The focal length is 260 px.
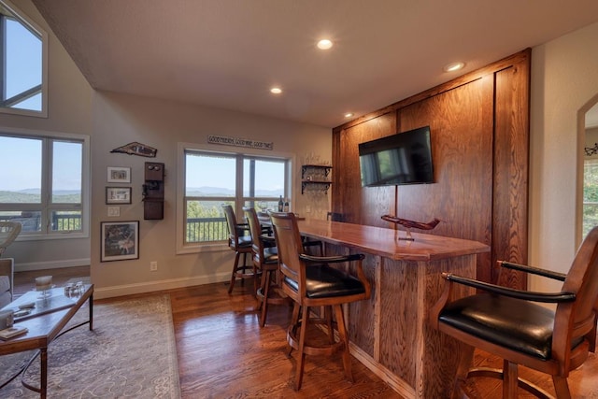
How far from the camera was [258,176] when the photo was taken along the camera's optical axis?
4297 mm

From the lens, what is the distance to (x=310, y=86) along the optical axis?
3.07 meters

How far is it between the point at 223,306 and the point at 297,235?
1.88 metres

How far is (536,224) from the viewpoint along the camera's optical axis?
2273mm

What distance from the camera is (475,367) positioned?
6.10 ft

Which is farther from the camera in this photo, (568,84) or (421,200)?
(421,200)

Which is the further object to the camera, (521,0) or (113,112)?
(113,112)

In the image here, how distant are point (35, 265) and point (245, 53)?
520cm

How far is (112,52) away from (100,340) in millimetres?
2589

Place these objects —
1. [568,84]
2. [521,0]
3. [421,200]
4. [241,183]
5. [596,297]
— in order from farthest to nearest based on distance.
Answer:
[241,183], [421,200], [568,84], [521,0], [596,297]

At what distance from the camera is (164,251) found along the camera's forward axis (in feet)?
11.6

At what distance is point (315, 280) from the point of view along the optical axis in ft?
5.61

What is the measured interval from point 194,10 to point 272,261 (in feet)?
7.07

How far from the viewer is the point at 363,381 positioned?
1.72 meters

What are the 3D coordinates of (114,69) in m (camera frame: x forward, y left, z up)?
(2.70, 1.94, 1.37)

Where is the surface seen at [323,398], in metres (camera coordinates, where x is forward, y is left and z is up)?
(1.57, -0.15, -1.22)

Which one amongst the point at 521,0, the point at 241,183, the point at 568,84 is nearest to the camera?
the point at 521,0

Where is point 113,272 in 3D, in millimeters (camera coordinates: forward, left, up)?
(3252, 2357, -926)

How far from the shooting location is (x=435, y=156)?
3.05m

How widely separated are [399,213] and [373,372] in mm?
2183

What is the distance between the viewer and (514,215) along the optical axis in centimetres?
236

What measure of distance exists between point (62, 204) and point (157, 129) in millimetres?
2913

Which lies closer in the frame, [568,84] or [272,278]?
[568,84]
